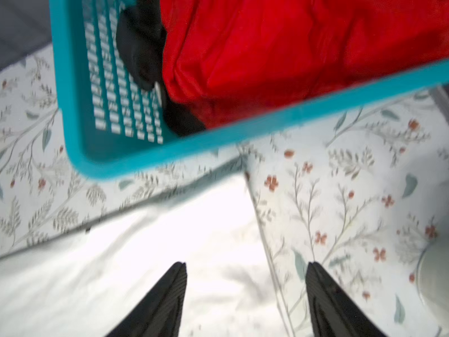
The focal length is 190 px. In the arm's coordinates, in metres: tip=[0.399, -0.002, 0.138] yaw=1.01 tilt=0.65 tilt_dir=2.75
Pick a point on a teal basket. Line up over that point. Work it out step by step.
Teal basket: at (121, 139)
Spot straight below the gripper: (260, 229)
Offset right in the picture ≈ -0.124 m
Offset up in the picture ≈ 0.086 m
Picture right, in the arm's axes = (cos(yaw), sin(yaw)) = (cos(1.01), sin(1.01)) = (0.532, 0.847)
Picture up, in the arm's axes = (-sin(yaw), cos(yaw)) = (-0.847, 0.532)
Move = offset right × picture right + offset up × picture up = -0.124 × (0.532, 0.847) + 0.086 × (-0.847, 0.532) = (-0.139, -0.059) m
Target = tip + move = (0.399, -0.002) + (-0.139, -0.059) = (0.260, -0.061) m
Distance to move = √((-0.139)² + (-0.059)²) = 0.151 m
Lined up before the move (within 0.02 m)? 0.151 ≥ 0.02, so no
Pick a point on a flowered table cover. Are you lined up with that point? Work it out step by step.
Flowered table cover: at (368, 183)
Spot straight below the gripper: (260, 229)
Offset right in the picture ≈ 0.124 m
Offset up in the picture ≈ 0.049 m
Picture right, in the arm's axes = (cos(yaw), sin(yaw)) = (cos(1.01), sin(1.01)) = (0.532, 0.847)
Picture up, in the arm's axes = (-sin(yaw), cos(yaw)) = (-0.847, 0.532)
Move = offset right × picture right + offset up × picture up = 0.124 × (0.532, 0.847) + 0.049 × (-0.847, 0.532) = (0.024, 0.131) m
Target = tip + move = (0.399, -0.002) + (0.024, 0.131) = (0.423, 0.129) m
Distance to move = √(0.024² + 0.131²) = 0.133 m
Lined up (within 0.02 m)? 0.133 ≥ 0.02, so no
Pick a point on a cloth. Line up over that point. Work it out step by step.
Cloth: at (254, 56)
Spot straight below the gripper: (260, 229)
Offset right in the picture ≈ 0.000 m
Offset up in the picture ≈ 0.173 m
Picture right, in the arm's axes = (cos(yaw), sin(yaw)) = (cos(1.01), sin(1.01)) = (0.532, 0.847)
Picture up, in the arm's axes = (-sin(yaw), cos(yaw)) = (-0.847, 0.532)
Move = offset right × picture right + offset up × picture up = 0.000 × (0.532, 0.847) + 0.173 × (-0.847, 0.532) = (-0.147, 0.092) m
Target = tip + move = (0.399, -0.002) + (-0.147, 0.092) = (0.252, 0.090) m
Distance to move = √((-0.147)² + 0.092²) = 0.173 m
Lined up before the move (within 0.02 m)? 0.173 ≥ 0.02, so no
